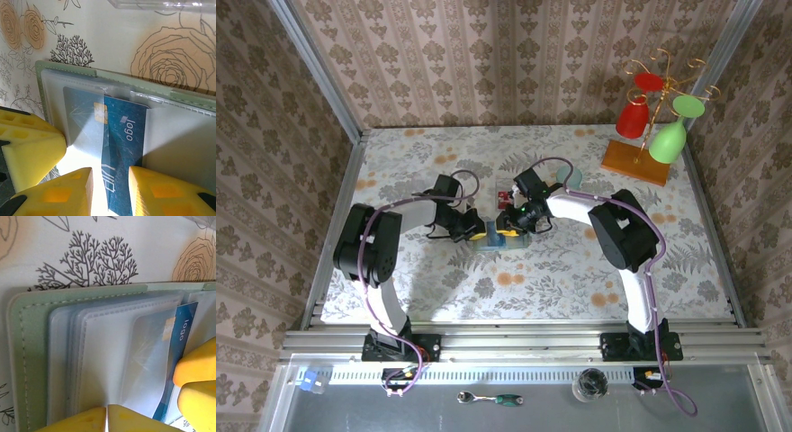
[request] How far past the fingertips, in the pointing direction, is the blue credit card located at (180,332) (m)?
[reply] 0.037 m.
[request] State the distance between the gripper fingertips and the card holder located at (26,363). [m]
[reply] 0.042 m.
[request] Where is the blue credit card located at (180,332) left-right relative to the gripper fingers, and how far (m)?
[reply] Right by 0.040 m.
